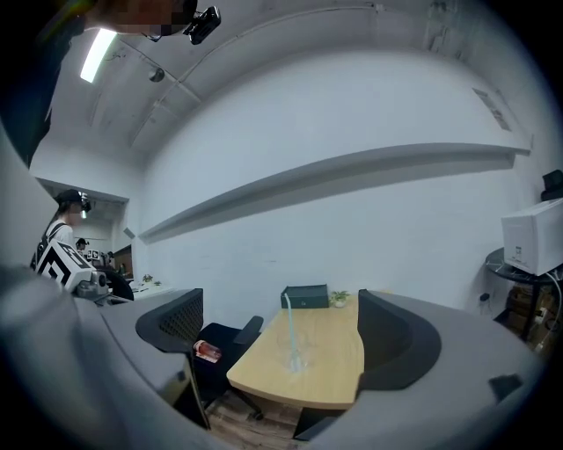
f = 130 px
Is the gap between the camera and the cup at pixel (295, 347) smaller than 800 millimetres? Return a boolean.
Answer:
True
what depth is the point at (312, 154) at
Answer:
665 millimetres
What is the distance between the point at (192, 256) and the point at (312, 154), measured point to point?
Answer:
1332 millimetres
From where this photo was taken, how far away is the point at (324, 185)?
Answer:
782 millimetres
